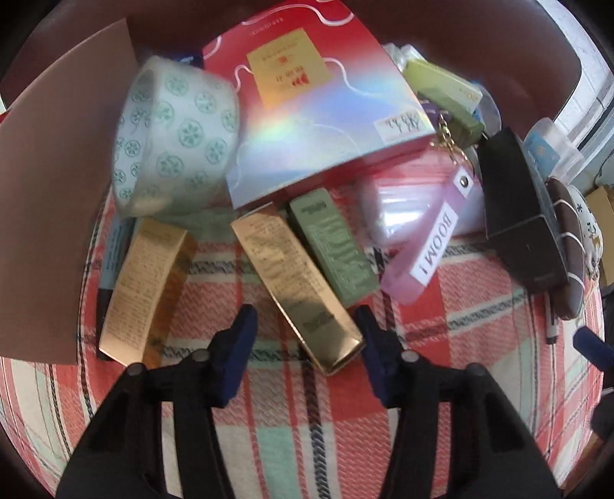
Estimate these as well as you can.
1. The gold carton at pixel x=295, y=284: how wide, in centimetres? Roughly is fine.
2cm.
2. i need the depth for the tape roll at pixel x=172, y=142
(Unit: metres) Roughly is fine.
0.08m.
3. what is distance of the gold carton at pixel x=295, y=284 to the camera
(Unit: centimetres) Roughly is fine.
10cm.
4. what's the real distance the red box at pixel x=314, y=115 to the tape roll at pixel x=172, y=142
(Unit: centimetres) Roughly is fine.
6cm.
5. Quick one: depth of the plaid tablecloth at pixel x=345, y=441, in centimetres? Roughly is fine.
9cm.
